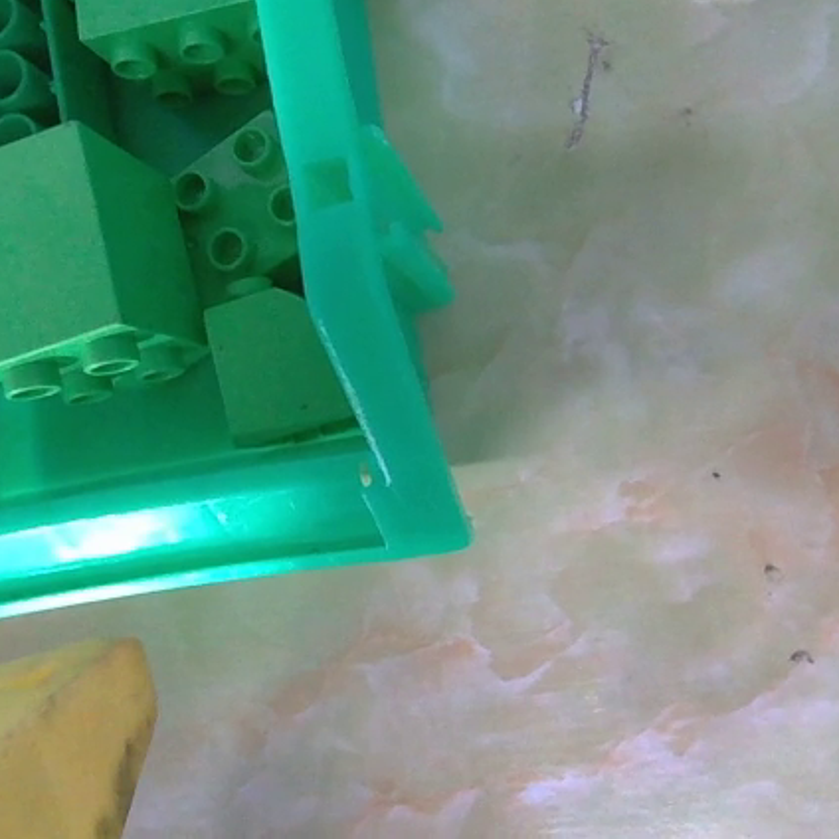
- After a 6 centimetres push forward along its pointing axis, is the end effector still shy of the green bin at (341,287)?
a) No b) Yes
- a) No
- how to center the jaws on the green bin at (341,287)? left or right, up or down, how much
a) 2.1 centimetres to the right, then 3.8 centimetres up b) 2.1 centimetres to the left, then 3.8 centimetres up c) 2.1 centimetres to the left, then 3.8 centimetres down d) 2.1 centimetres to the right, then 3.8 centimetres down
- b) 2.1 centimetres to the left, then 3.8 centimetres up
